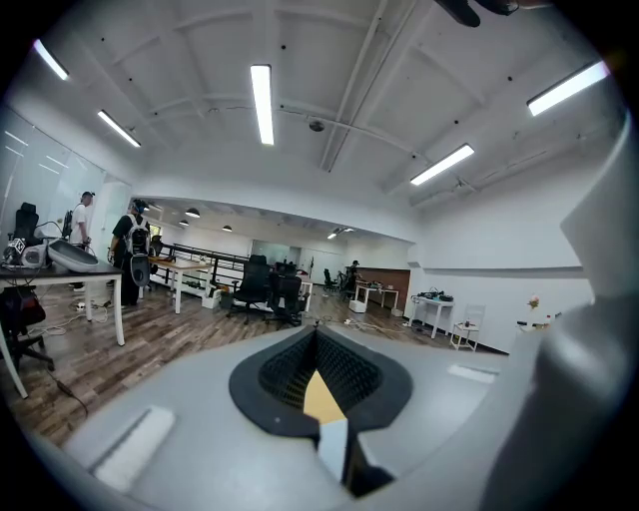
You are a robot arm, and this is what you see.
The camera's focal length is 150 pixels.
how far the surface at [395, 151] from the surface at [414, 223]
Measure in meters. 2.1m
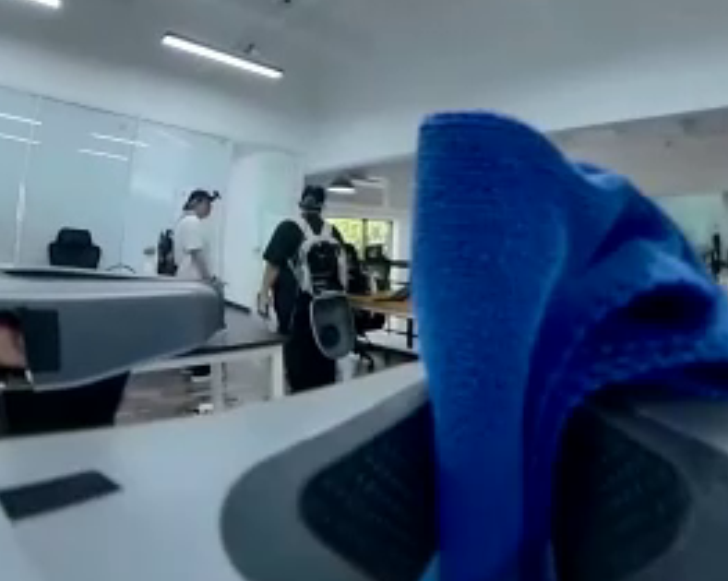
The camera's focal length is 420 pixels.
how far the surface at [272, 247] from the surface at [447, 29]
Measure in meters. 2.8m
